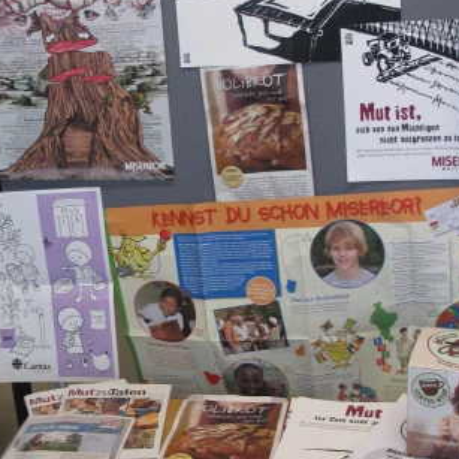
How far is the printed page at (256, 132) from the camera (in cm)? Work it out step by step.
Edge pixels: (250, 67), (264, 198)
Real size ≈ 24.5 cm
Size in the image = √((264 − 250)² + (198 − 67)²) = 132 px
Focal length ≈ 880 px
Distance from the camera = focal length × real size / size in the image = 880 × 24.5 / 132 = 163.3 cm
